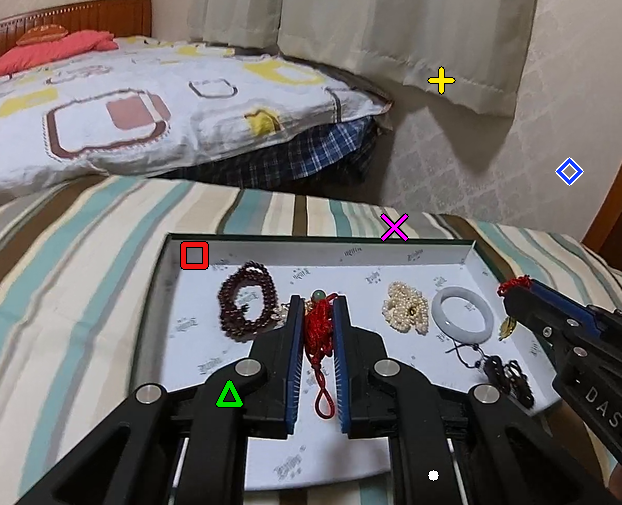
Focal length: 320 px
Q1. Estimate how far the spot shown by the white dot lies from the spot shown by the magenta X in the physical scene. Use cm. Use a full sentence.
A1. The estimated distance from the spot shown by the white dot to the spot shown by the magenta X is 37.3 cm.

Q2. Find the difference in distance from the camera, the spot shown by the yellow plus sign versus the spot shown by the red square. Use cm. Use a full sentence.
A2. From the viewpoint, the spot shown by the yellow plus sign is farther than the spot shown by the red square by approximately 43.4 cm.

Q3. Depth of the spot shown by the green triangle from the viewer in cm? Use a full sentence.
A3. The scene depth at the spot shown by the green triangle is 6.8 cm.

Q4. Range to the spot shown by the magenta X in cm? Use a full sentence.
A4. In camera coordinates, the spot shown by the magenta X has a depth of 40.0 cm.

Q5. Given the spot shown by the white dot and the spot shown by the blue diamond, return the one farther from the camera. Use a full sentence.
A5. Out of the spot shown by the white dot and the spot shown by the blue diamond, the one further from the camera is the spot shown by the blue diamond.

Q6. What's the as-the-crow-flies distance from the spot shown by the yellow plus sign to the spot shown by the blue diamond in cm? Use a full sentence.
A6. A straight line from the spot shown by the yellow plus sign to the spot shown by the blue diamond would be 43.0 cm long.

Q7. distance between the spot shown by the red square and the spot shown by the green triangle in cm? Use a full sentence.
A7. The vector from the spot shown by the red square to the spot shown by the green triangle has a length of 23.6 cm.

